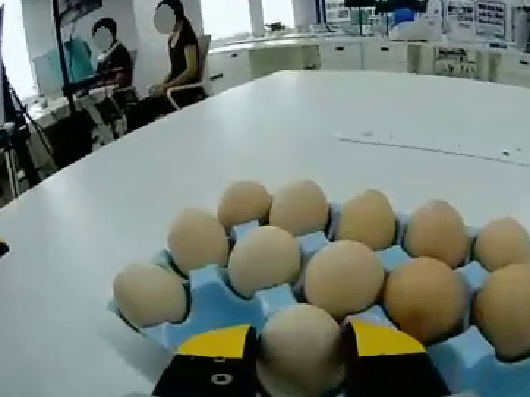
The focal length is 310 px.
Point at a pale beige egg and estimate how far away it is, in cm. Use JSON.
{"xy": [264, 260], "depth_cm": 15.9}
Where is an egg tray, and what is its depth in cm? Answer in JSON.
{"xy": [519, 387], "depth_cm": 9.0}
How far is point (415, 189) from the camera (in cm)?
30.3
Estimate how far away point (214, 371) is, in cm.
6.9
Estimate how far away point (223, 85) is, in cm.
335.5
